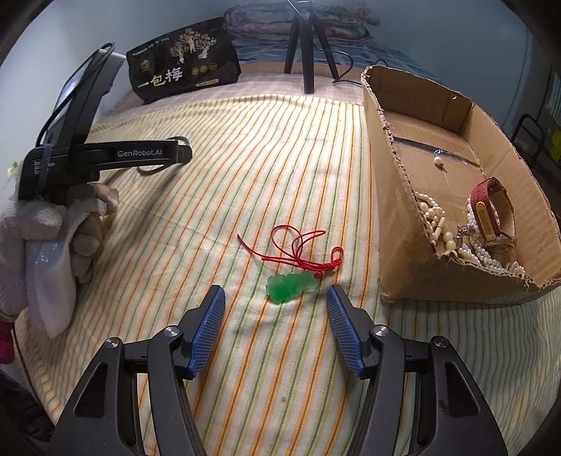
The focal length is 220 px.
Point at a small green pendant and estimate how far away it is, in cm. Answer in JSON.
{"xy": [283, 288], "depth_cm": 12.3}
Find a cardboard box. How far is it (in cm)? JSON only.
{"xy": [404, 105], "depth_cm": 21.2}
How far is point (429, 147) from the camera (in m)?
0.180
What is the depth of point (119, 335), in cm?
10.9
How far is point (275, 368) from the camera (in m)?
0.099
